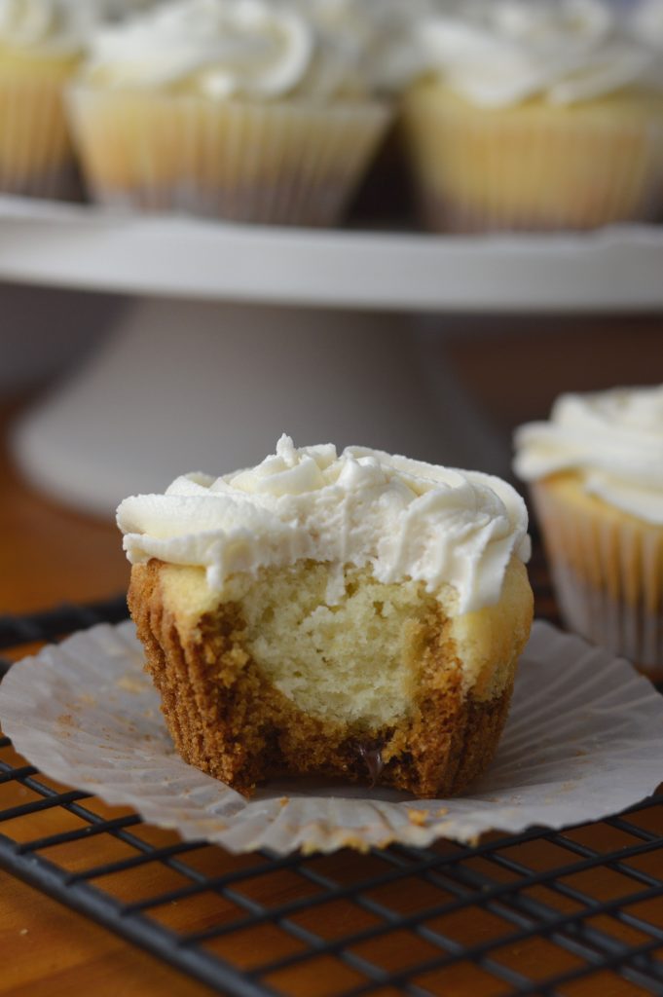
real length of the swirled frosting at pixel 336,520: 65 mm
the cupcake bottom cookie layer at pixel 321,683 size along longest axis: 59 mm
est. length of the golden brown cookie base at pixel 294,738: 58 mm
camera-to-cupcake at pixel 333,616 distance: 342 mm
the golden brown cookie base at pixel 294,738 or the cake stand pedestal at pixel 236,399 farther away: The cake stand pedestal
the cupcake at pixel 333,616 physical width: 64 mm
